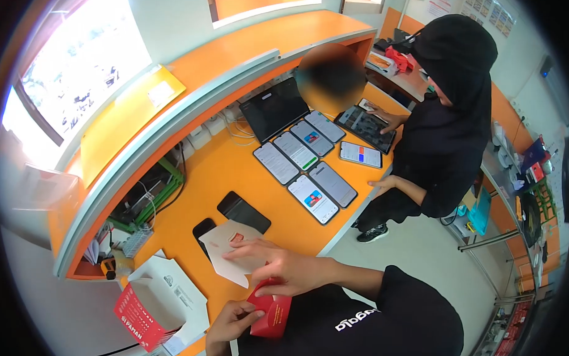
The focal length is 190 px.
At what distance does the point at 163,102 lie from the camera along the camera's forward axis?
339 millimetres

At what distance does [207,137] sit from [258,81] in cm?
34.1

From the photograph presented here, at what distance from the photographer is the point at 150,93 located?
35.0cm

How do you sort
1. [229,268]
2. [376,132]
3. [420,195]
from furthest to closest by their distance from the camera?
[376,132]
[420,195]
[229,268]

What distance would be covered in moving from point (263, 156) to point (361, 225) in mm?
944

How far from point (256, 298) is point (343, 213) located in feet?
1.30

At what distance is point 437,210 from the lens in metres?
0.46

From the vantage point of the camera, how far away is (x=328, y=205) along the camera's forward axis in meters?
0.57

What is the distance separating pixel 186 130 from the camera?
0.35m

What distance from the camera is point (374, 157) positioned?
64.1cm

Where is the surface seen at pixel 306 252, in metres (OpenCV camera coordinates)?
(0.063, 0.213, 0.509)

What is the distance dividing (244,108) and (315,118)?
11.02 inches

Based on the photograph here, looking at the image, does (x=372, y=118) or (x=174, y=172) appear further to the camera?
(x=372, y=118)

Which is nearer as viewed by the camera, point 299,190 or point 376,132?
point 299,190

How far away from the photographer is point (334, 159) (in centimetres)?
63.4

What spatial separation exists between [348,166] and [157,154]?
56.5cm

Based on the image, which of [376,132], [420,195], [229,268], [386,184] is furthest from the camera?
[376,132]

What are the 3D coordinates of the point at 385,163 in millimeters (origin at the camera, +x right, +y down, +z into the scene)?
(377, -54, 634)

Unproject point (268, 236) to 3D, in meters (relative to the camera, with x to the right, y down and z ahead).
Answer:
(-0.047, 0.170, 0.527)

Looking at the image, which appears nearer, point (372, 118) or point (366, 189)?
point (366, 189)

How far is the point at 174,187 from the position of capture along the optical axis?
544 millimetres

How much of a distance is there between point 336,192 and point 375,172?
17.8cm

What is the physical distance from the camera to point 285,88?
1.05 metres
